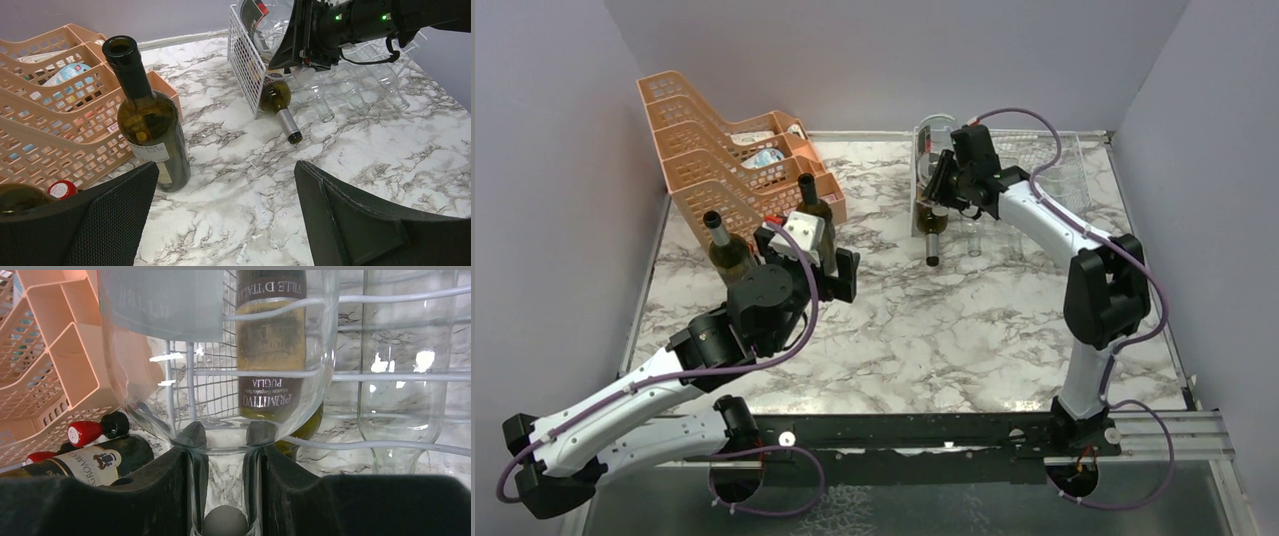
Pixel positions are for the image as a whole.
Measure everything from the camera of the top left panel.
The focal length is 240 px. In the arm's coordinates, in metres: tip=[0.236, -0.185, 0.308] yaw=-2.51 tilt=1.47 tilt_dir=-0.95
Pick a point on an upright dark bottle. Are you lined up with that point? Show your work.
Upright dark bottle: at (149, 122)
Spot straight below the gripper: (218, 248)
Gap right in the image ≈ -0.084 m
Gap up in the image ≈ 0.099 m
Image right, in the arm's axes = (cos(yaw), sin(yaw)) = (cos(-2.51), sin(-2.51)) = (-0.807, -0.590)
Image up, in the arm's axes = (-sin(yaw), cos(yaw)) = (0.590, -0.807)
Move = gap right × image right + gap up × image up = -0.084 × (-0.807, -0.590) + 0.099 × (0.590, -0.807) = (0.126, -0.030) m
Goal = tip + move = (0.236, -0.185) + (0.126, -0.030) = (0.362, -0.215) m
Distance to move = √(0.126² + (-0.030)²) = 0.130 m
Lined up (within 0.02 m)? 0.130 ≥ 0.02, so no
